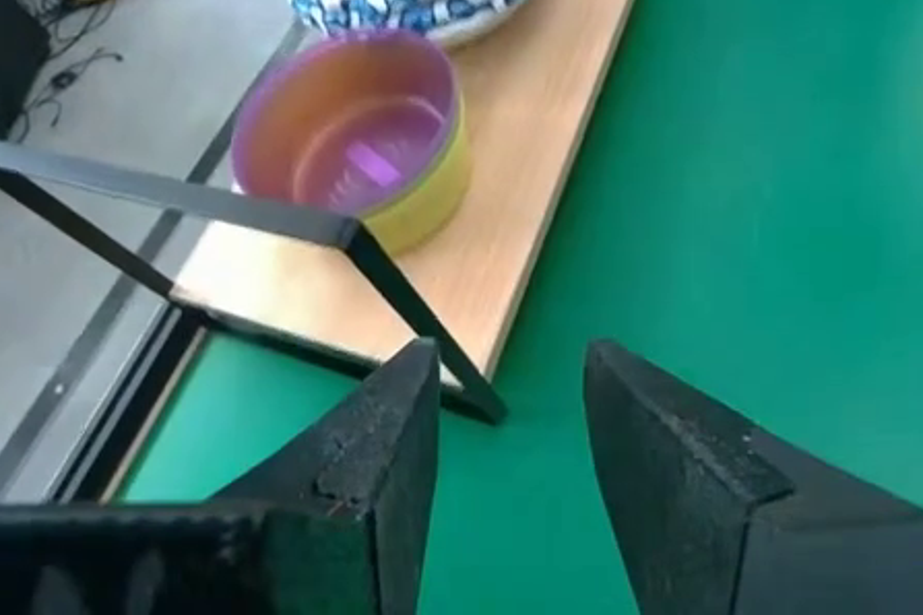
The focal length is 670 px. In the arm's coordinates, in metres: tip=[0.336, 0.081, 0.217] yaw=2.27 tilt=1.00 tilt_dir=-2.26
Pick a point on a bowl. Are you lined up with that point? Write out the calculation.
Bowl: at (352, 143)
Where the gripper would land if it went straight down: (621, 588)
Offset right in the image ≈ -0.112 m
Offset up in the image ≈ 0.222 m
Image right, in the arm's axes = (cos(yaw), sin(yaw)) = (cos(2.27), sin(2.27)) = (-0.644, 0.765)
Image up, in the arm's axes = (-sin(yaw), cos(yaw)) = (-0.765, -0.644)
Move = offset right × image right + offset up × image up = -0.112 × (-0.644, 0.765) + 0.222 × (-0.765, -0.644) = (-0.098, -0.229) m
New position = tip + move = (0.336, 0.081) + (-0.098, -0.229) = (0.238, -0.148) m
Length of the move = √((-0.098)² + (-0.229)²) = 0.249 m
Lined up (within 0.02 m)? 0.249 ≥ 0.02, so no
